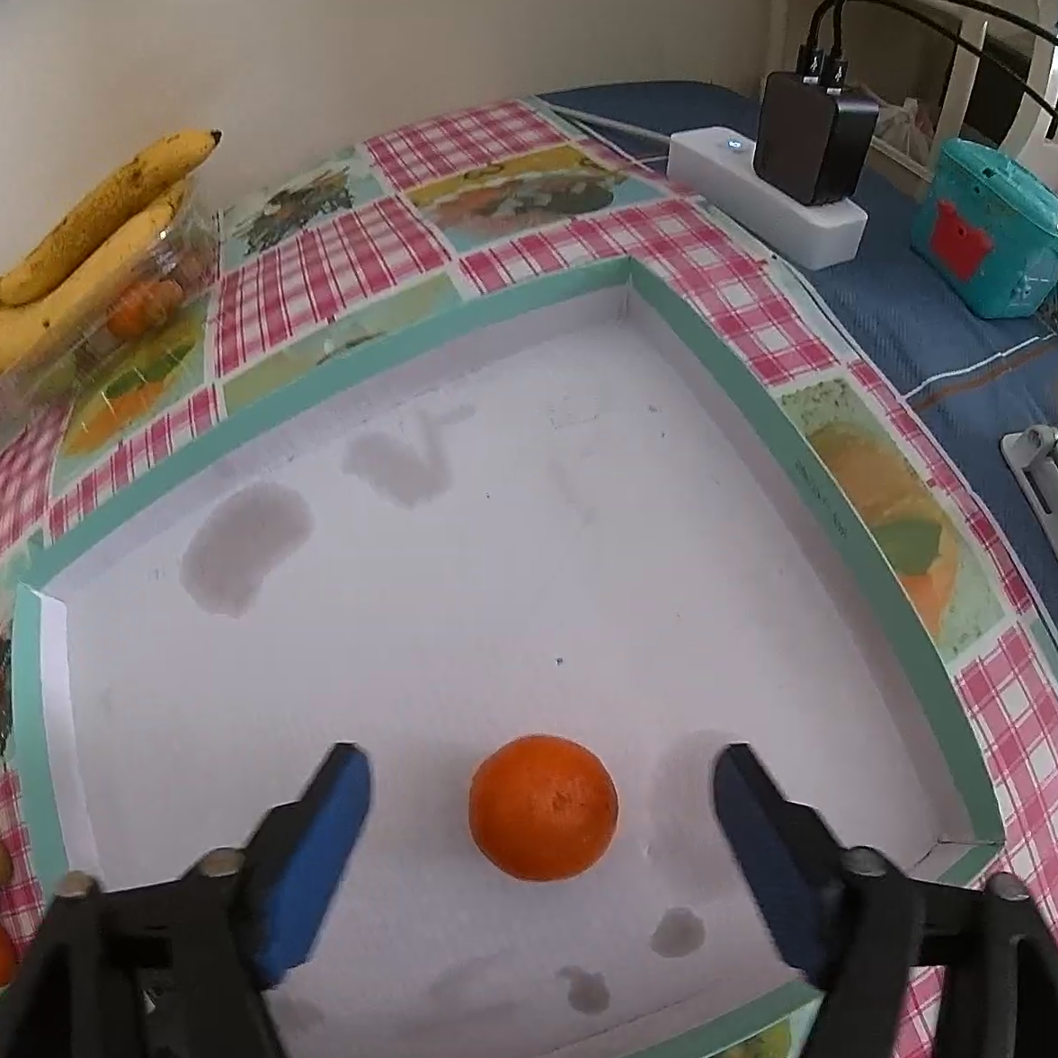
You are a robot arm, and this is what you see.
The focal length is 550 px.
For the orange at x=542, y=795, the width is 1.3 inches.
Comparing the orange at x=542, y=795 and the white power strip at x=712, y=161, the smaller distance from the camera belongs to the orange.
